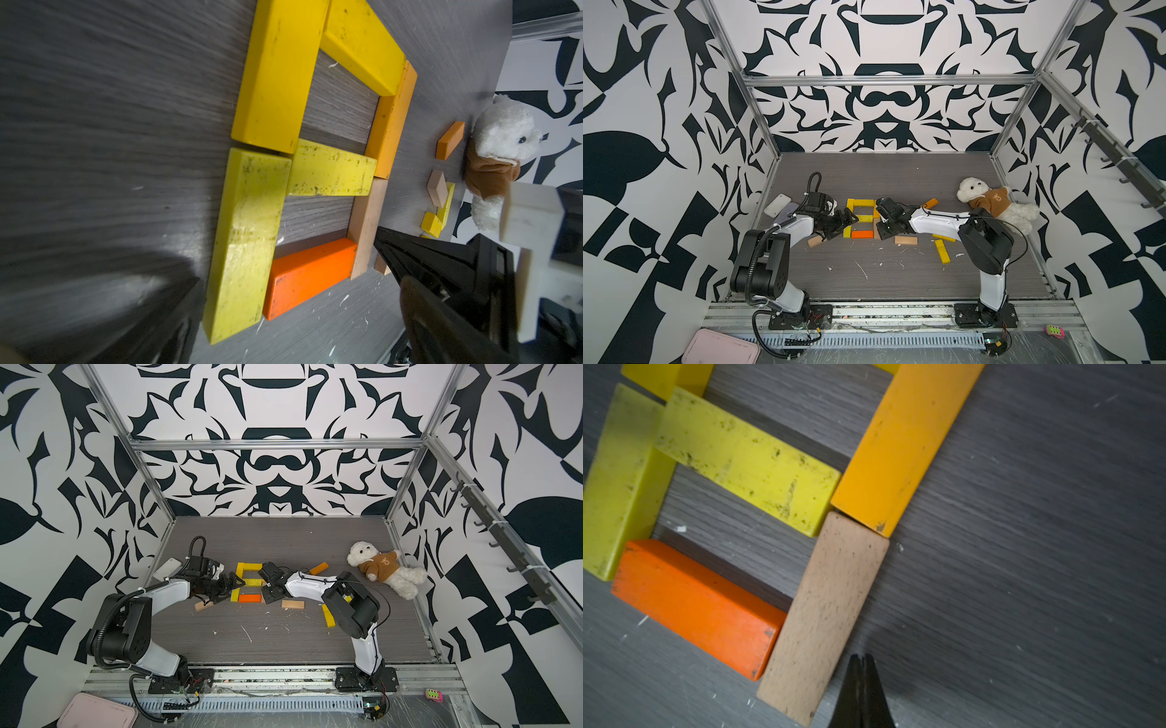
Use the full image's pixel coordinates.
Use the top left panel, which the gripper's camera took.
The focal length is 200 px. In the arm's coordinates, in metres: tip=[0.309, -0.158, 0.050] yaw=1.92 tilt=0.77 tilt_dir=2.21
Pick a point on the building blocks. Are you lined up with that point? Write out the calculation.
Building blocks: pixel (249, 227)
Spot straight below the gripper: (269, 265)
Offset right in the image: about -0.011 m
Offset up in the image: about 0.026 m
Image right, in the arm's axes = (cos(yaw), sin(yaw)) = (cos(1.92), sin(1.92)) = (-0.342, 0.940)
Image up, in the arm's axes = (-sin(yaw), cos(yaw)) = (-0.940, -0.342)
Move = offset right * image right + offset up * image up = -0.011 * (-0.342, 0.940) + 0.026 * (-0.940, -0.342) = (-0.021, -0.019) m
Goal = tip + move = (0.309, -0.158) + (-0.021, -0.019) = (0.288, -0.177) m
Distance to move = sqrt((-0.021)^2 + (-0.019)^2) = 0.028 m
Lined up (within 0.02 m)? 0.028 >= 0.02, so no
